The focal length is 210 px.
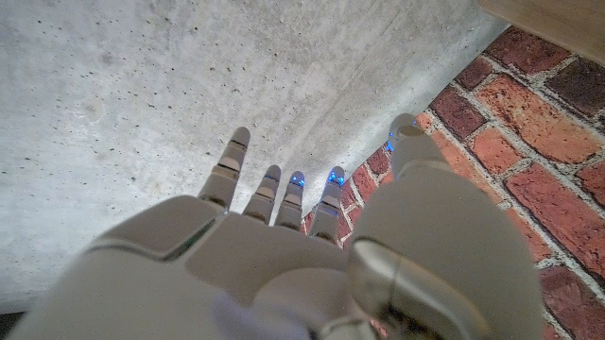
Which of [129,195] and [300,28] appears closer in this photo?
[300,28]

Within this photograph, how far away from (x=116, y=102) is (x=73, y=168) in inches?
7.85

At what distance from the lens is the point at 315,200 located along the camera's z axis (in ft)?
2.860

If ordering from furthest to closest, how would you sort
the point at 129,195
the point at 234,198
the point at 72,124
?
the point at 234,198, the point at 129,195, the point at 72,124

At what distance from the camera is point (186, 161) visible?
0.533 metres

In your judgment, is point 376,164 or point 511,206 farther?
point 376,164

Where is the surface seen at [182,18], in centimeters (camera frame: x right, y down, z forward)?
(-19.4, -23.1, 33.1)

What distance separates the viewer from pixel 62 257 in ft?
2.147

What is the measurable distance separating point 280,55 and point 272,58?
16 mm

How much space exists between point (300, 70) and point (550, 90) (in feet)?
1.473

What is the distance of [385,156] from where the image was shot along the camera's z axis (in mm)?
587

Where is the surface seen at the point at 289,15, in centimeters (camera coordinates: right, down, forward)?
(-2.9, -26.5, 37.2)

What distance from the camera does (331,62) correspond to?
1.505 feet

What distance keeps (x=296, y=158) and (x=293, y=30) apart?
0.322m

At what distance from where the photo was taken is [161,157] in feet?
1.649

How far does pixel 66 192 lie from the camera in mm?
491

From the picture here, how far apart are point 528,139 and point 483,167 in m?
0.076

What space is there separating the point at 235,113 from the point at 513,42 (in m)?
0.579

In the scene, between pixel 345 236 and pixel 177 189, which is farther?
pixel 345 236

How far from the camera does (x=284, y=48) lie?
16.10 inches

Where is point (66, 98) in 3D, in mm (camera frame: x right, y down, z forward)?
(-410, -125, 360)

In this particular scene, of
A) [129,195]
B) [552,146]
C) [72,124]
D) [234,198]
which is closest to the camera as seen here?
[552,146]

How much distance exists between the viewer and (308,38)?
40.9 cm
